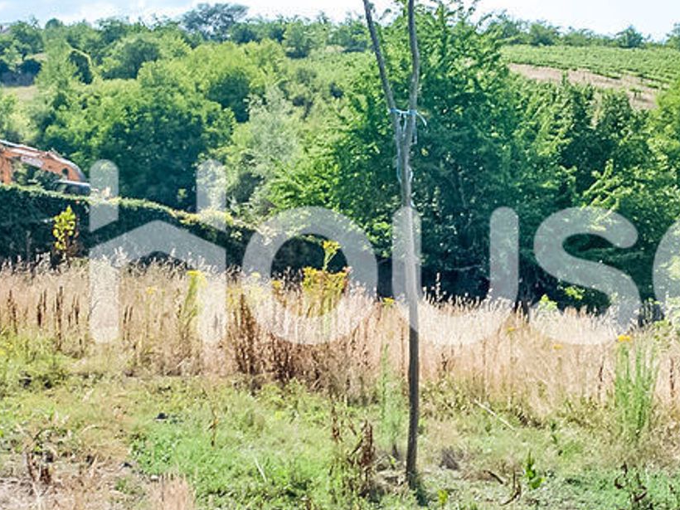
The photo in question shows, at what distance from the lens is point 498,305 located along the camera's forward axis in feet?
34.0

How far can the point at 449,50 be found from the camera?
18241 millimetres

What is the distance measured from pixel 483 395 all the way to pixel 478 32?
13260mm

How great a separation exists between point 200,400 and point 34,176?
107 feet

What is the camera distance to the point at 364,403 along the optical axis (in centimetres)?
692

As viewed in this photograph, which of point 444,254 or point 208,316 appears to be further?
point 444,254

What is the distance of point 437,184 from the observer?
1815 cm

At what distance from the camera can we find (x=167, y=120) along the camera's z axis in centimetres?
5073

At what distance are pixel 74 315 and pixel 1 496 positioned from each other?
4460mm

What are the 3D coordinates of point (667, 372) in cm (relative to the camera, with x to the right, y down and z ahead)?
(237, 85, 640)

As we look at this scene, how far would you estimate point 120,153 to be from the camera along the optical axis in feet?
166

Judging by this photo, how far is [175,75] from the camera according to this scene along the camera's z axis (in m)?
58.2

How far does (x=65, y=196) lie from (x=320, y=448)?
1102cm

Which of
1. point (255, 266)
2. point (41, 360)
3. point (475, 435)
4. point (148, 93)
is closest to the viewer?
point (475, 435)

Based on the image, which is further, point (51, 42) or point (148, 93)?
point (51, 42)

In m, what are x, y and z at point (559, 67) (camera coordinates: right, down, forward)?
(11.45, -9.82, 46.94)

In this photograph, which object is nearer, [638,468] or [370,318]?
[638,468]

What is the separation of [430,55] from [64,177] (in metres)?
12.9

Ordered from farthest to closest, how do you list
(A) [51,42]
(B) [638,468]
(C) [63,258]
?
(A) [51,42], (C) [63,258], (B) [638,468]

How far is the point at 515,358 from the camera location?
7.24 m

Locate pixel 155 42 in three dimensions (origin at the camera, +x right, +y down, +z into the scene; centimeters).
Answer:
(-1307, -1543, 6965)

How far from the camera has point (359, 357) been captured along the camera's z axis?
7486 mm

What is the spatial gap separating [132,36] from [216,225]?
60.6m
